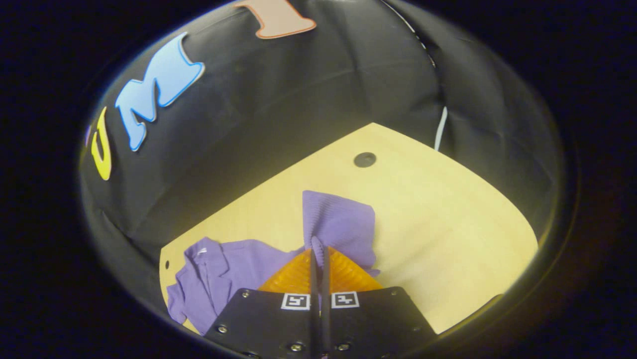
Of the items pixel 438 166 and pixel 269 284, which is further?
pixel 438 166

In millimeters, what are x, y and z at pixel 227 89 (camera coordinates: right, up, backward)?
(-220, 252, -269)

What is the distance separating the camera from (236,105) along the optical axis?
11.96 inches

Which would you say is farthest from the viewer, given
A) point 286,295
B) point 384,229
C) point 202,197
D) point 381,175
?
point 202,197

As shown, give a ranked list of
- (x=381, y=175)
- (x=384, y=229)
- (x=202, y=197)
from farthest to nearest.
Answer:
1. (x=202, y=197)
2. (x=381, y=175)
3. (x=384, y=229)

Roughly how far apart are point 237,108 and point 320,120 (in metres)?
0.230

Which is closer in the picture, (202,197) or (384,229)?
(384,229)

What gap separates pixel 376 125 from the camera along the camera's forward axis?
0.433 m

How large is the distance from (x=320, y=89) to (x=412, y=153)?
300 mm

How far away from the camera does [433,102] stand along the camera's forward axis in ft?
1.116

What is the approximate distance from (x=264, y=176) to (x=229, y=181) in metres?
0.110

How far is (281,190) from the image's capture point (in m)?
0.397

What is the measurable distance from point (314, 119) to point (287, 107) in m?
0.086

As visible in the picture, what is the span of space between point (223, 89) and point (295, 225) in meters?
0.392

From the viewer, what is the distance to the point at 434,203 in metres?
0.212

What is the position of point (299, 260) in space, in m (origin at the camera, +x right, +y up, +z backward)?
(-0.016, -0.069, -0.111)

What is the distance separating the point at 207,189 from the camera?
1.300 ft

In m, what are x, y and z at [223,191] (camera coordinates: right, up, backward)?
(-0.294, -0.029, -0.425)

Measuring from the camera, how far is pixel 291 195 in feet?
1.211

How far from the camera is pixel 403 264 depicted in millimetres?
173

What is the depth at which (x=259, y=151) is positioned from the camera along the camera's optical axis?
404 mm

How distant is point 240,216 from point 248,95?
35.7 cm

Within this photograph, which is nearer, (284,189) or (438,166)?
(438,166)
